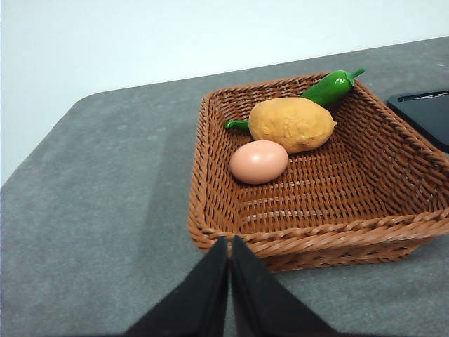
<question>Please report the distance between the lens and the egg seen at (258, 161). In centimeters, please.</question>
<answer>31.0 centimeters</answer>
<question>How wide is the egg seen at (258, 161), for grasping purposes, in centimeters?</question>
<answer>5.9 centimeters</answer>
